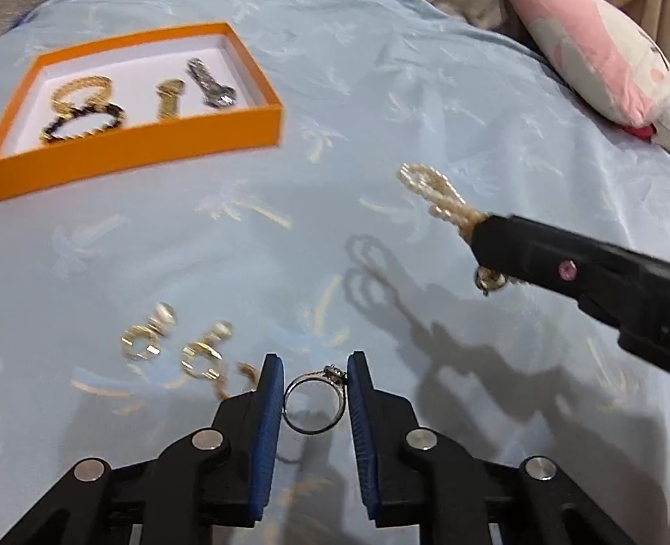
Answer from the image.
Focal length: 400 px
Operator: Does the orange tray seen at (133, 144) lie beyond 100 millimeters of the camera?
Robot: yes
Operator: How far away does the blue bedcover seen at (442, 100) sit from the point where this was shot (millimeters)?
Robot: 364 millimeters or so.
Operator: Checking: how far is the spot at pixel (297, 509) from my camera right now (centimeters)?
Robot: 12.1 centimeters from the camera.
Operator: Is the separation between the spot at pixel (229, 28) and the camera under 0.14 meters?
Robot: no
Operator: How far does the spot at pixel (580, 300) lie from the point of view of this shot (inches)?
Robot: Somewhere near 3.9 inches.
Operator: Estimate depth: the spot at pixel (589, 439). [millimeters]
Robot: Looks like 151 millimeters.
